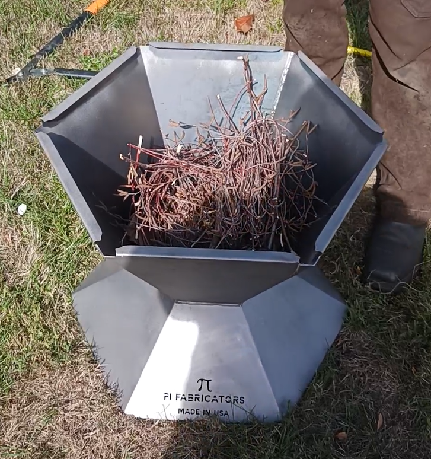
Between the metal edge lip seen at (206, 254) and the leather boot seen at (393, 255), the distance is 0.60 metres.
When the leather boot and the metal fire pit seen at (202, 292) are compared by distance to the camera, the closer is the metal fire pit.
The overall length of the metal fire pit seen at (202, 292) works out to 0.70 metres.
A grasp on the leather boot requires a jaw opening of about 0.12 metres.
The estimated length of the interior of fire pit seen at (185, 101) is 0.60 metres.
